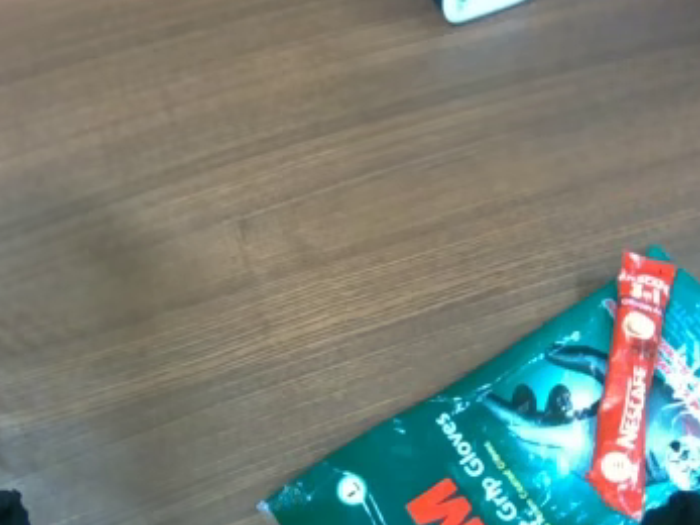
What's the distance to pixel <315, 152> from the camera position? 46.6 cm.
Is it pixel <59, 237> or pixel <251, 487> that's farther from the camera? Pixel <59, 237>.
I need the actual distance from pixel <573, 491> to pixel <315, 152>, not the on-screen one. 27.5 cm.
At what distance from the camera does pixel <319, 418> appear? 37.2 cm.
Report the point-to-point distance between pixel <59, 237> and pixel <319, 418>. 21.3 cm.
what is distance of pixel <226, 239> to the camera 43.1 cm.
